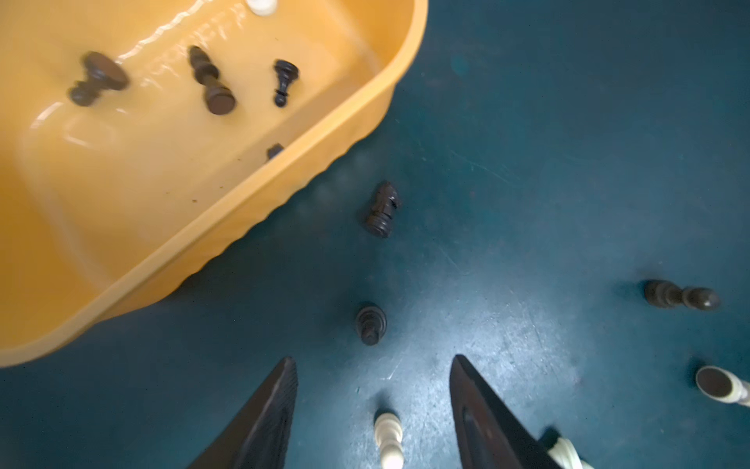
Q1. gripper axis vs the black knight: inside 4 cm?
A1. Yes

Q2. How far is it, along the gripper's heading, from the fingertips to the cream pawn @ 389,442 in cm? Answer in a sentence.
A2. To be level with the cream pawn @ 389,442, the gripper must still advance 1.1 cm.

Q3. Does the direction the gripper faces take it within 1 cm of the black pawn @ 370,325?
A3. No

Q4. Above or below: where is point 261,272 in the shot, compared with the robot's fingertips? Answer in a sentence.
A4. Point 261,272 appears above the robot's fingertips in the shot.

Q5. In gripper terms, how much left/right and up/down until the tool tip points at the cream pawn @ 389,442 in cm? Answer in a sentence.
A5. Getting the TCP in line with the cream pawn @ 389,442 takes 0.9 cm to the right and 6.3 cm down.

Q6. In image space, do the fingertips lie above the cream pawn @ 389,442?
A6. Yes.

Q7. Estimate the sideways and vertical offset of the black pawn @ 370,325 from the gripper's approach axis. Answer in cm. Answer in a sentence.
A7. The alignment correction needed for the black pawn @ 370,325 in the tool frame is 0.1 cm to the left and 2.3 cm down.

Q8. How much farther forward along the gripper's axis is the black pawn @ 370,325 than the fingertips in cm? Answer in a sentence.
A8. To be level with the black pawn @ 370,325, the gripper must still advance 4.6 cm.

